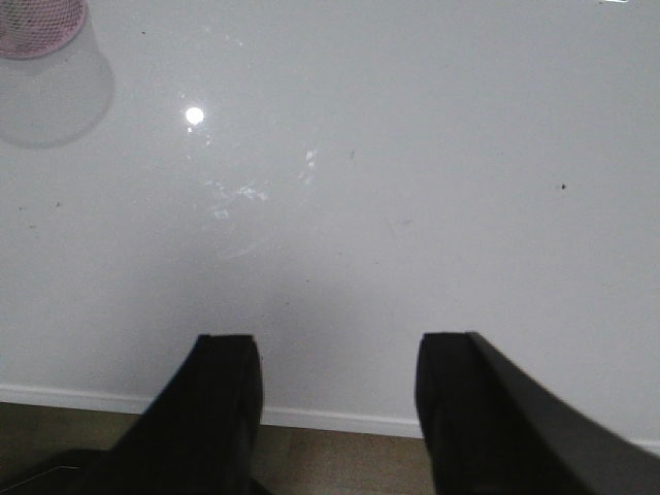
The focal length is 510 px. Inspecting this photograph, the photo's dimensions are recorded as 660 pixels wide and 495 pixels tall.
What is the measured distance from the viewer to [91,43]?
14.95 inches

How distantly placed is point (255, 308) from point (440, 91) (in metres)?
0.21

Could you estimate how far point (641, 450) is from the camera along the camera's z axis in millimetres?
68

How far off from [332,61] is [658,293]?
0.28 m

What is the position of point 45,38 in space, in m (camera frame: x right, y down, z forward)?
(-0.200, -0.140, 0.364)

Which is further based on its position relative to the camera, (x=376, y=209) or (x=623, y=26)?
(x=623, y=26)

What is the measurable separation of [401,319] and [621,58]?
0.902ft

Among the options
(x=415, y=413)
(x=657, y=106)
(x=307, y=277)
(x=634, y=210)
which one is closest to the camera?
(x=415, y=413)

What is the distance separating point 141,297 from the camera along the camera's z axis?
321 mm

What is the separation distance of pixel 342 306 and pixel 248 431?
0.23m

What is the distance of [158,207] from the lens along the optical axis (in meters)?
0.34

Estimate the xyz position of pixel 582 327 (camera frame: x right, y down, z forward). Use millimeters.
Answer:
(164, 59, 329)

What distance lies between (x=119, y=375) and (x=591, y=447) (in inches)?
11.48

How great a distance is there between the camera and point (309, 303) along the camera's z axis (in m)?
0.33

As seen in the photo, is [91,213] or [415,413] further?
[91,213]

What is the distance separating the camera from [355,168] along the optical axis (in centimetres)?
35.7

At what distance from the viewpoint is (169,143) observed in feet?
1.17

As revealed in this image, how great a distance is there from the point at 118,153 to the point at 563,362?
12.76 inches

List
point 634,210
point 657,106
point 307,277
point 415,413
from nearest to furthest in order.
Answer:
point 415,413 < point 307,277 < point 634,210 < point 657,106

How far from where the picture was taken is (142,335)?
1.030 ft

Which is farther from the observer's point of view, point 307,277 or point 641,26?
point 641,26

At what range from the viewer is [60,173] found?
0.34m

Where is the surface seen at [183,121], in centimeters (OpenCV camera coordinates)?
(-10.2, -8.1, 36.3)
